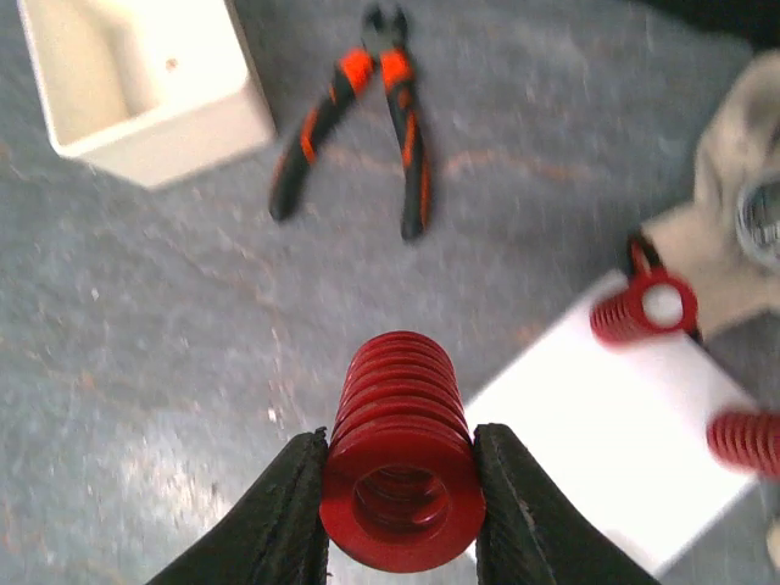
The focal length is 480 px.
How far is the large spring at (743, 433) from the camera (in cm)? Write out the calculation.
Actual size: about 2.5 cm
Edge pixels: (742, 467), (745, 412)
Size in the image = sqrt((745 - 742)^2 + (467 - 412)^2) = 55 px
Distance = focal length * actual size / size in the image = 480 * 2.5 / 55 = 21.8 cm
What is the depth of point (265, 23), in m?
0.321
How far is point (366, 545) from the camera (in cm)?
9.0
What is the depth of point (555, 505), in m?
0.061
